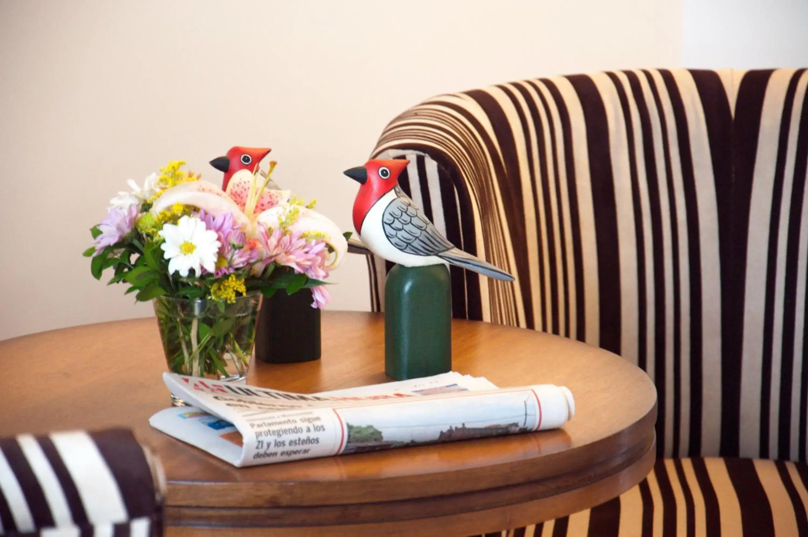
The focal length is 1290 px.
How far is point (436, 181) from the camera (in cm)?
122.4
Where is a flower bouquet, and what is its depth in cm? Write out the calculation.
Position in the image: (212, 259)
Edge pixels: (84, 254), (341, 259)
Apparent size = sqrt((341 - 84)^2 + (259 - 254)^2) = 257 px
Physical size ≈ 18.3 cm
Depth = focal length * physical size / apparent size = 1290 * 18.3 / 257 = 91.9 cm
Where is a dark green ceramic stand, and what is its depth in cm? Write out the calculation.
Position in the image: (418, 322)
Edge pixels: (415, 378), (419, 267)
Apparent size = sqrt((419 - 415)^2 + (378 - 267)^2) = 111 px
Physical size ≈ 8.6 cm
Depth = focal length * physical size / apparent size = 1290 * 8.6 / 111 = 99.9 cm
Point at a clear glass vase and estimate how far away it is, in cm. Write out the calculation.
Position in the image: (208, 336)
Edge pixels: (160, 333), (254, 339)
Apparent size = sqrt((254 - 160)^2 + (339 - 333)^2) = 94 px
Physical size ≈ 6.8 cm
Depth = focal length * physical size / apparent size = 1290 * 6.8 / 94 = 93.3 cm
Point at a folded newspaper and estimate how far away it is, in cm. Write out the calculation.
Position in the image: (352, 416)
Edge pixels: (152, 423), (572, 407)
Apparent size = sqrt((572 - 152)^2 + (423 - 407)^2) = 420 px
Physical size ≈ 27.8 cm
Depth = focal length * physical size / apparent size = 1290 * 27.8 / 420 = 85.4 cm
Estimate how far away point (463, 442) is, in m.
0.858
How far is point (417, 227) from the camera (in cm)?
99.5
